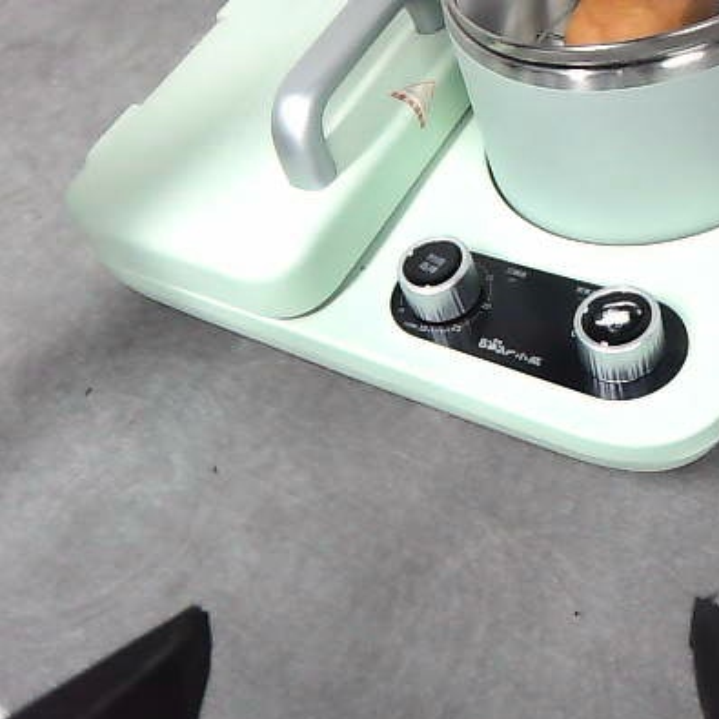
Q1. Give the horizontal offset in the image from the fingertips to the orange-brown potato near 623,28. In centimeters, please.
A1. right by 6.4

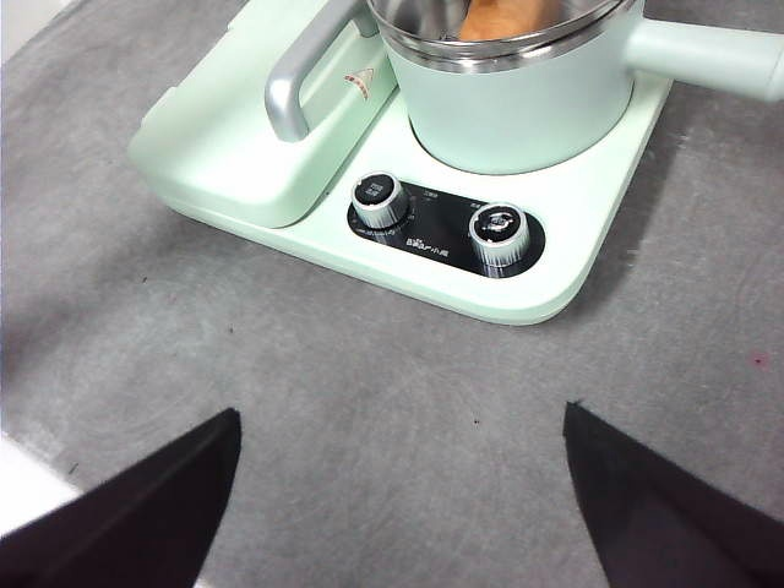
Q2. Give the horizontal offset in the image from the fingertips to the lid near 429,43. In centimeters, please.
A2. right by 1.4

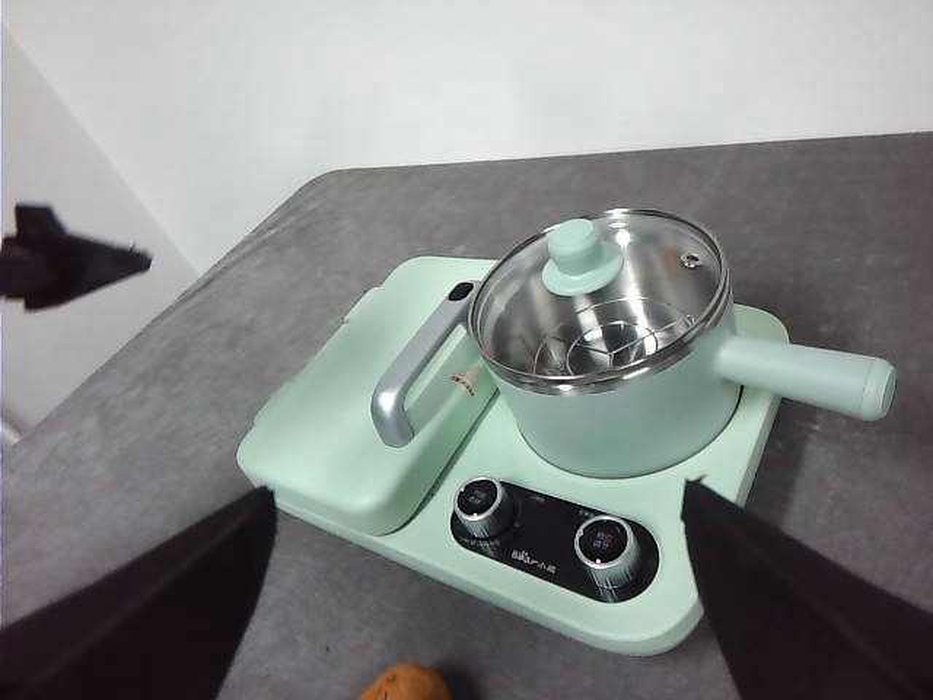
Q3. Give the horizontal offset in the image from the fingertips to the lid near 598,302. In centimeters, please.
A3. right by 7.0

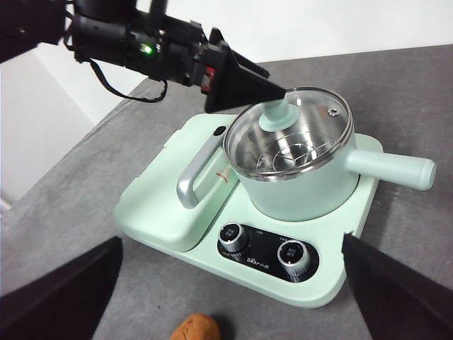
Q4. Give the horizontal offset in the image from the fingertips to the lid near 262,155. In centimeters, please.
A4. right by 3.7

